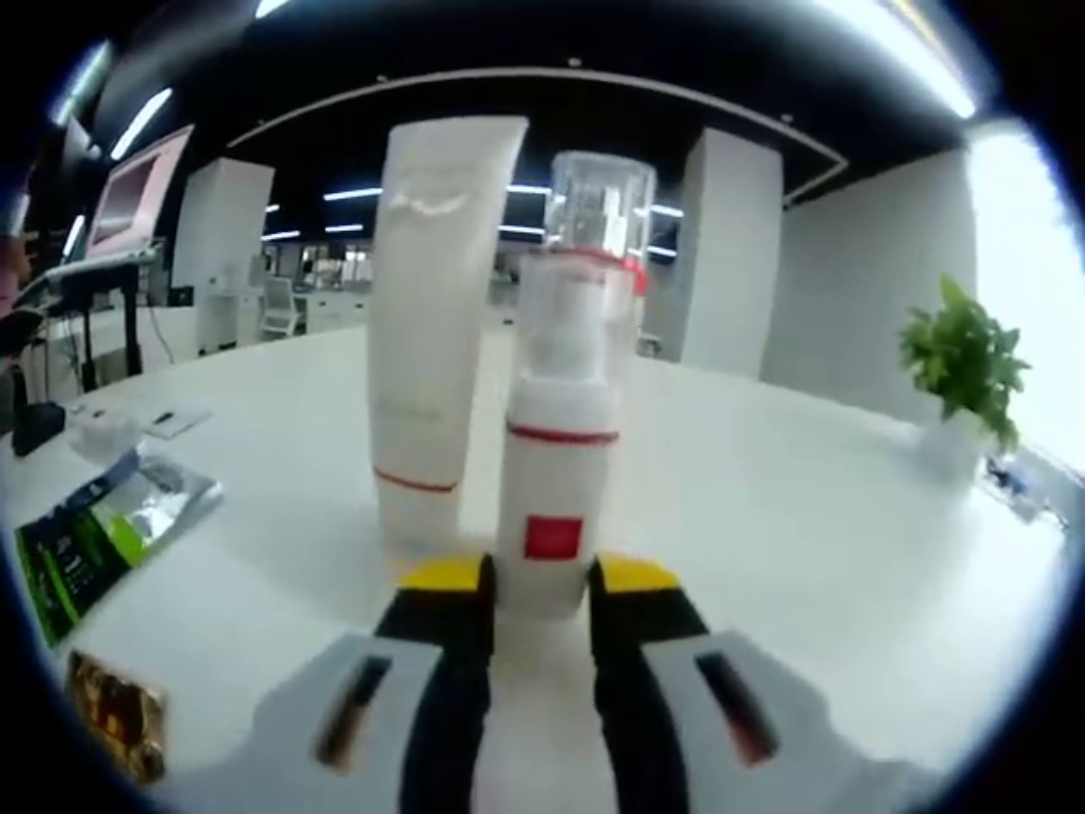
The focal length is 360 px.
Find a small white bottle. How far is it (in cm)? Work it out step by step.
Position in the image: (582, 287)
Endpoints: (512, 378), (620, 392)
Span in pixels = √((620 − 512)² + (392 − 378)²) = 109 px
Physical span ≈ 2.7 cm
Depth = focal length × physical span ÷ span in pixels = 360 × 2.7 ÷ 109 = 8.9 cm
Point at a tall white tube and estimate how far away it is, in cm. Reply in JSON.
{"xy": [450, 165], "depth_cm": 11.0}
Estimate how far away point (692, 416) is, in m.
0.43
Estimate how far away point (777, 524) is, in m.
0.19
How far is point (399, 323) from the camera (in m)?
0.12
